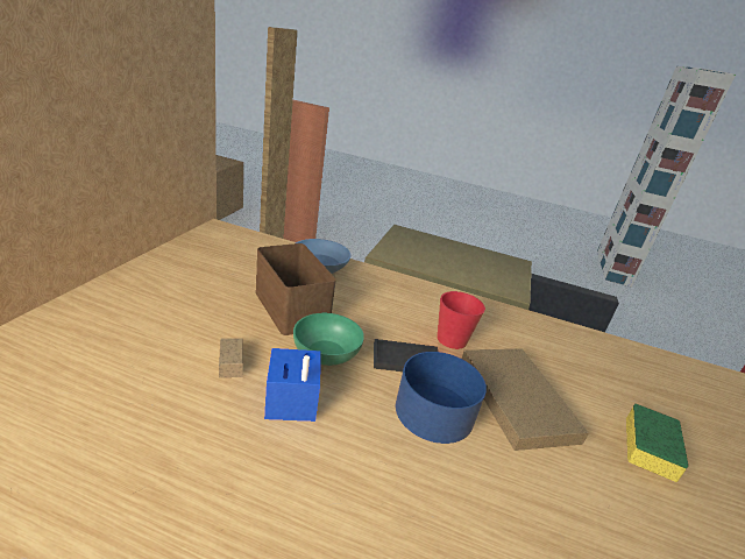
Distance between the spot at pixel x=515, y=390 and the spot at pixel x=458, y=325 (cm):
14.5
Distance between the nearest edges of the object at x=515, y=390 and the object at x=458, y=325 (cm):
2.9
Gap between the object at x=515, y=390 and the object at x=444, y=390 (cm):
3.1
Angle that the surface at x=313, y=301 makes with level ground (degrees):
90
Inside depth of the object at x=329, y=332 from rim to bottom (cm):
3.9
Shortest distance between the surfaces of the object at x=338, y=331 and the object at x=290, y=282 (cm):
1.2
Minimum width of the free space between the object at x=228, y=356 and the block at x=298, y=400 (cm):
4.2
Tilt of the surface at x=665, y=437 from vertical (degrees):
90
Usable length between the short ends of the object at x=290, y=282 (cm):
14.9
